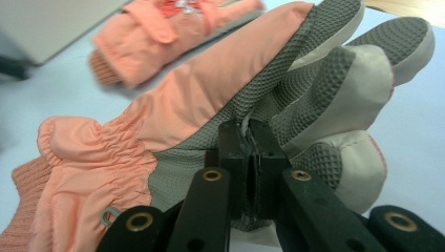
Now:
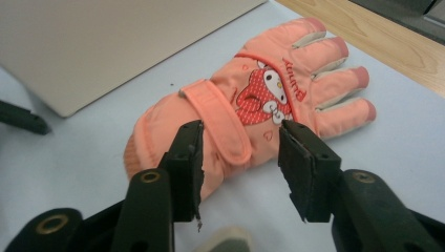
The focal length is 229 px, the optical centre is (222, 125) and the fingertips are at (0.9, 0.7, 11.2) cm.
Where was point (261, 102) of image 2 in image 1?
[176, 2]
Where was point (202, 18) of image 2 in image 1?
out of view
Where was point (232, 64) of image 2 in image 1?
out of view
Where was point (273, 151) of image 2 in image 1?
[194, 36]
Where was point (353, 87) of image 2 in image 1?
out of view
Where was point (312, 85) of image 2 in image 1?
out of view
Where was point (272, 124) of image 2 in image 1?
[185, 14]
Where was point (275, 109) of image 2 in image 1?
[186, 5]
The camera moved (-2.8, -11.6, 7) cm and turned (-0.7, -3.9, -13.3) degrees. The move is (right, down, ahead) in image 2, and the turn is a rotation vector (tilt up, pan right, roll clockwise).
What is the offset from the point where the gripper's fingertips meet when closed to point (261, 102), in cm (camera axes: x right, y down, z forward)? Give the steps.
Match in image 1: (176, 2)
Lens distortion: small
Corrected for the turn = (176, 2) rotated by (0.7, 3.9, 13.3) degrees = (221, -6)
Disparity in y = -6 - 102 = -108 px
Pixels from centre = -6 - 125 = -131 px
Depth = (focal length * move down - pixels from centre * move ahead) / disparity = (229 * (-11.6) - (-131) * 7) / (-108) = (-2656.4 - (-917)) / (-108) = -1739.4 / (-108) = 16.1 cm
Right of the camera = (x - centre x) * depth / focal length = (261 - 222) * 16.1 / 229 = 2.7 cm
Down from the camera = (y - centre y) * depth / focal length = (102 - 125) * 16.1 / 229 = -1.6 cm
Offset = (right, down, depth) - fingertips = (2.7, -1.6, 16.1) - (0.9, 0.7, 11.2) = (1.8, -2.3, 4.9) cm
If I closed now, would that point be between the fingertips? no
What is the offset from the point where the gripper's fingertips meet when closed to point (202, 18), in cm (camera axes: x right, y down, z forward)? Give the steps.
Match in image 1: out of view, so can't triangulate
Depth: about 24.6 cm
Right of the camera = (x - centre x) * depth / focal length = (202 - 222) * 24.6 / 229 = -2.1 cm
Down from the camera = (y - centre y) * depth / focal length = (18 - 125) * 24.6 / 229 = -11.5 cm
Offset = (right, down, depth) - fingertips = (-2.1, -11.5, 24.6) - (0.9, 0.7, 11.2) = (-3.0, -12.2, 13.4) cm
If I closed now, would that point be between the fingertips? no
